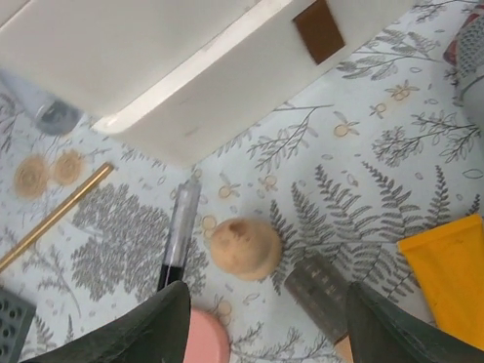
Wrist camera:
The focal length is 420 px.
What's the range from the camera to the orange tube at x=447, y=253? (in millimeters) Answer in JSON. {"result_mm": 231}
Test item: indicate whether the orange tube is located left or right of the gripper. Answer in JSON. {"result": "right"}
